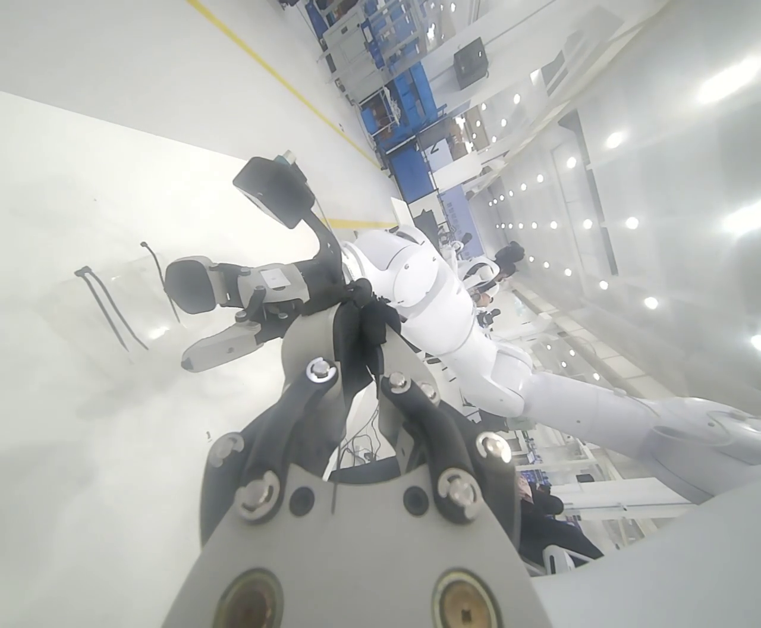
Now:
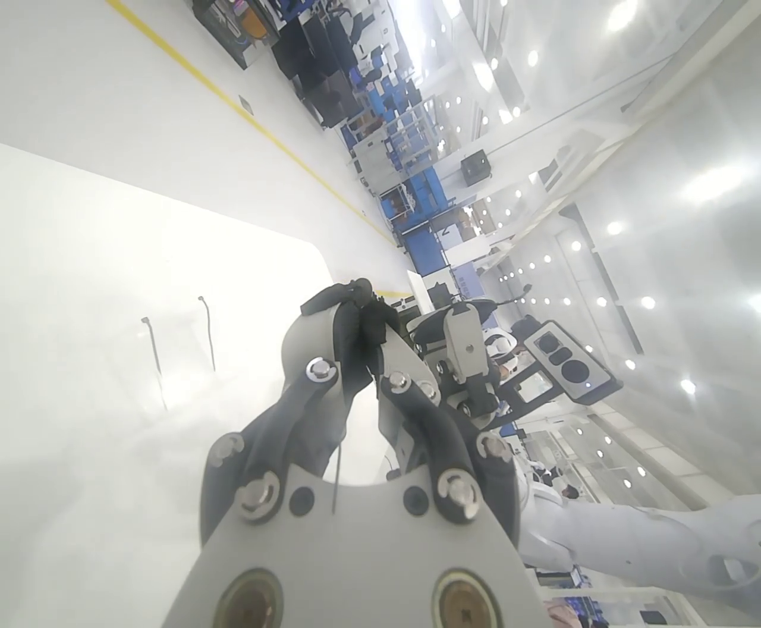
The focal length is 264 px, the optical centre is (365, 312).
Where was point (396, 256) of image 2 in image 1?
[380, 180]
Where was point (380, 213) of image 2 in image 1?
[361, 127]
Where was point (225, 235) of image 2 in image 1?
[165, 163]
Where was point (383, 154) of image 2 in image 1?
[361, 45]
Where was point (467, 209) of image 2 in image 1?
[459, 120]
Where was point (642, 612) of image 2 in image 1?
[577, 476]
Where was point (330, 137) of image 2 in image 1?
[293, 20]
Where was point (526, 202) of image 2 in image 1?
[524, 109]
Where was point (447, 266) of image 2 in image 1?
[435, 191]
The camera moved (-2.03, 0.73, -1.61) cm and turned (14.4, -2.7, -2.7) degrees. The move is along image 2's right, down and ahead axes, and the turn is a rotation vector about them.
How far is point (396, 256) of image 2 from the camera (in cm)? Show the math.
In image 1: (380, 180)
Lens distortion: small
Without the rotation = (380, 180) rotated by (-14.4, 2.7, 2.7) degrees = (395, 256)
Disparity in x = 395 − 396 = -1 px, too small to triangulate
Depth ≈ 569.5 cm
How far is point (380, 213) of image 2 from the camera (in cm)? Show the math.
In image 1: (361, 127)
Lens distortion: small
Without the rotation = (361, 127) rotated by (-14.4, 2.7, 2.7) degrees = (379, 213)
Disparity in x = 379 − 380 = -1 px, too small to triangulate
Depth ≈ 584.0 cm
